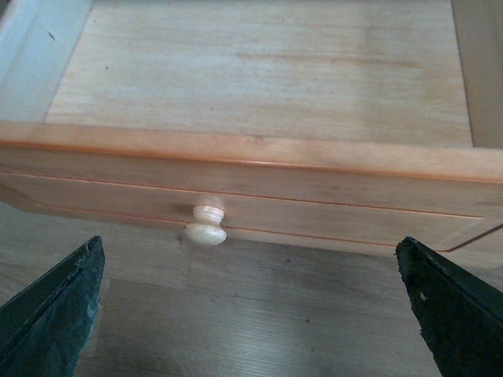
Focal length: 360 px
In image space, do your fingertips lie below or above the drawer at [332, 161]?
below

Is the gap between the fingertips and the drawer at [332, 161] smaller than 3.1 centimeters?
no

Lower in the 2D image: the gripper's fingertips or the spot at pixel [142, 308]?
the spot at pixel [142, 308]

